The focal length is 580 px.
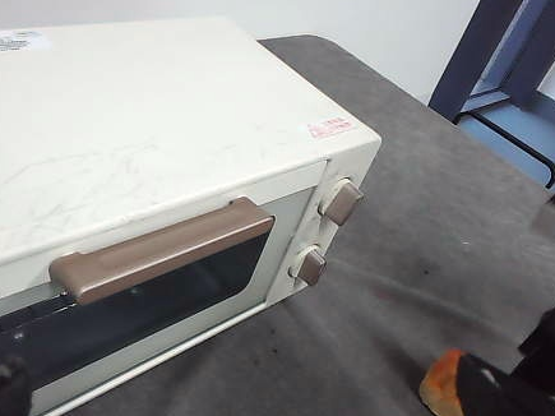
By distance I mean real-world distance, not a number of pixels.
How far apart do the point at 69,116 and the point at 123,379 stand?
0.667 ft

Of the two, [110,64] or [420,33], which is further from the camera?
[420,33]

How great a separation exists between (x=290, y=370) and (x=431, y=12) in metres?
1.18

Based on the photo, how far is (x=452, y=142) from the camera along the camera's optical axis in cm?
98.4

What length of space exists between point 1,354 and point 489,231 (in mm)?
663

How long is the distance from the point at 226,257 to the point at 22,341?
0.16 meters

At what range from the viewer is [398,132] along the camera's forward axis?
954 millimetres

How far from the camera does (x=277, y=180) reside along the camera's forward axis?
0.39 metres

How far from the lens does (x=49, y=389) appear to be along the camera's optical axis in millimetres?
366

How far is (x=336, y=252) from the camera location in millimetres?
669

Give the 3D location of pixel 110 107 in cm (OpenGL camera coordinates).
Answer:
(-10.8, 6.5, -37.3)

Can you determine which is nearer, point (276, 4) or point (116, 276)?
point (116, 276)

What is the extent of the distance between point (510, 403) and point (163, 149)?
29.0 centimetres

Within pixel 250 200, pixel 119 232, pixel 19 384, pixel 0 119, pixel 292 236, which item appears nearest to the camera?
pixel 19 384

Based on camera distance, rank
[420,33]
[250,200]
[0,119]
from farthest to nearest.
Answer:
[420,33], [250,200], [0,119]

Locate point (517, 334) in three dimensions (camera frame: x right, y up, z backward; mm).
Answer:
(265, -141, -654)

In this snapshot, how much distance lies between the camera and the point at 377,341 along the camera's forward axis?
579 millimetres

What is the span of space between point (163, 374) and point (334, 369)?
0.526ft

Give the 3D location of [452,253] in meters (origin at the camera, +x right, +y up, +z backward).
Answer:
(0.218, -0.057, -0.736)

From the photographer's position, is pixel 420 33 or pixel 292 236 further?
pixel 420 33

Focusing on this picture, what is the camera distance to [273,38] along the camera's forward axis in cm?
109.6

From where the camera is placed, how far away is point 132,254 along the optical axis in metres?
0.30

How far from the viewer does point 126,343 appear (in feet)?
1.32
